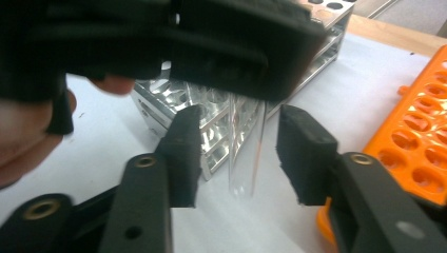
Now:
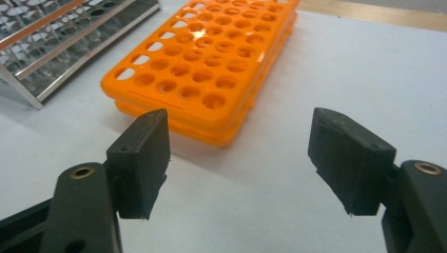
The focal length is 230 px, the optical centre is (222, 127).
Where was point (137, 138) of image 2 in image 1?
on the gripper
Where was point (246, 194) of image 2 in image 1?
out of view
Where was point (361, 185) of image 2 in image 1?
on the gripper
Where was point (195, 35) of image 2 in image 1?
out of view
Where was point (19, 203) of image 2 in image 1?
out of view
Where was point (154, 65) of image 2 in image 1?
hidden
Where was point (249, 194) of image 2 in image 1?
out of view
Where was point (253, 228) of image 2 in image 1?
out of view
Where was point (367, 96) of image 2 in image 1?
out of view
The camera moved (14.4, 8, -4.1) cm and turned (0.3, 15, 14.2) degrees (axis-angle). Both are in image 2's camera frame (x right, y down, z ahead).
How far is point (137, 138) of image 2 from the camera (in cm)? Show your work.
Match in image 1: it moves with the camera, so can't triangulate
Depth ≈ 7.8 cm
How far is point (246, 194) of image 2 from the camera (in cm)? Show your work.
Match in image 1: out of view, so can't triangulate
Depth ≈ 17.9 cm
